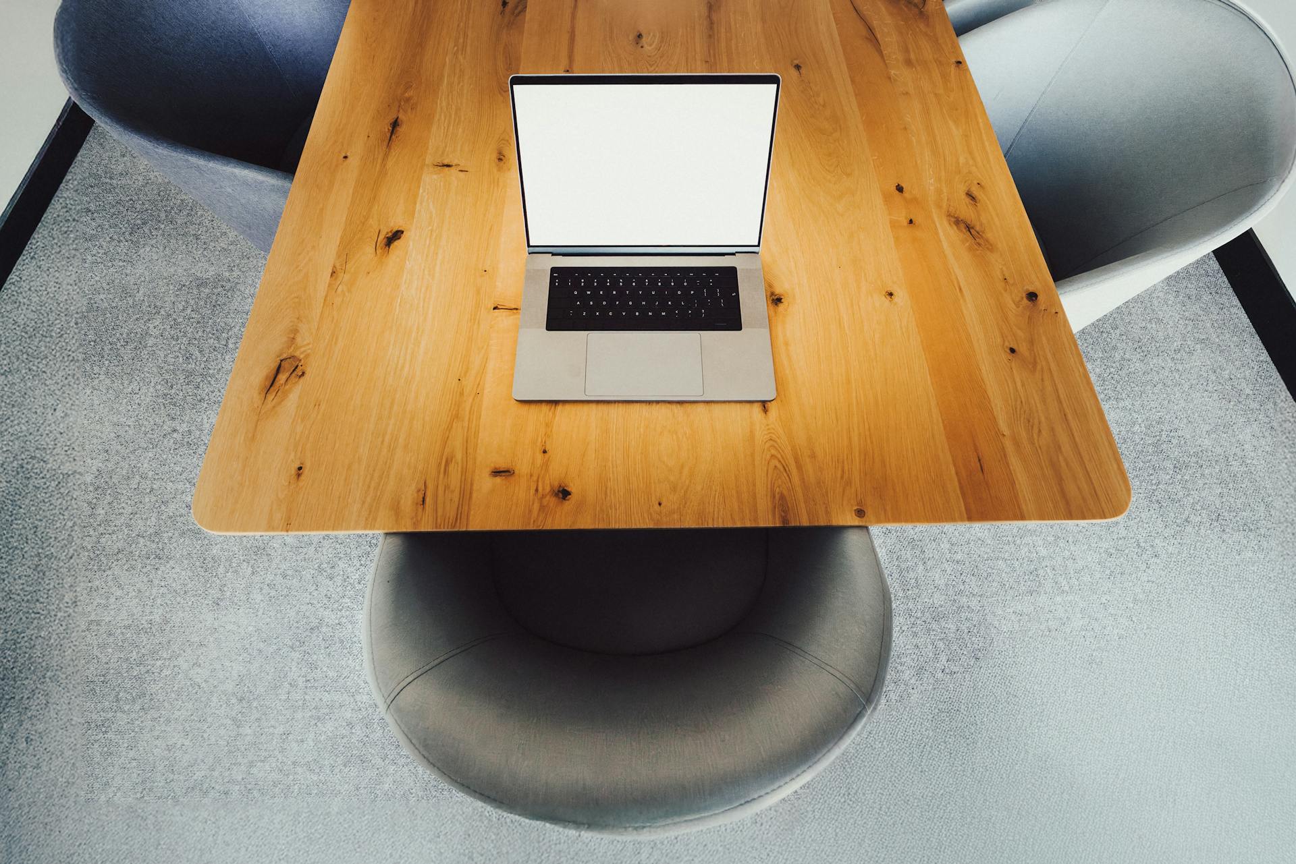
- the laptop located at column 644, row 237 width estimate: 0.32m.
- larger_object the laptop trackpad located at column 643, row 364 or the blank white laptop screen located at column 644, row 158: The blank white laptop screen.
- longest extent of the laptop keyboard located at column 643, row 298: 0.27m.
